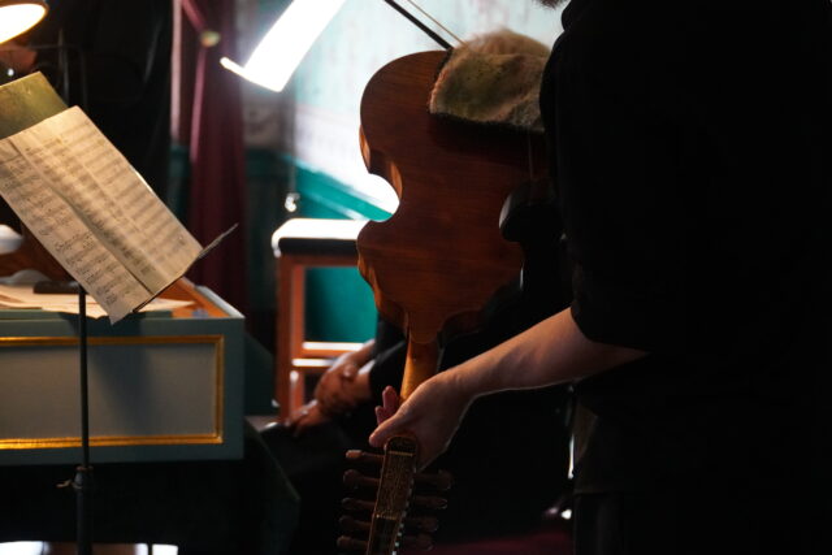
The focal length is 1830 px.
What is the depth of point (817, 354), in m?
2.384
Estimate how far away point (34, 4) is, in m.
3.371
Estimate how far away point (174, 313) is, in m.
3.927
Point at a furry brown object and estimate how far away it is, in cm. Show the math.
Location: (493, 81)
Endpoints: (430, 95), (542, 70)
Span in the image = sqrt((542 - 430)^2 + (95 - 70)^2) = 115 px
True span ≈ 17.0 cm
Depth = focal length * true span / span in the image = 1830 * 17.0 / 115 = 270.5 cm
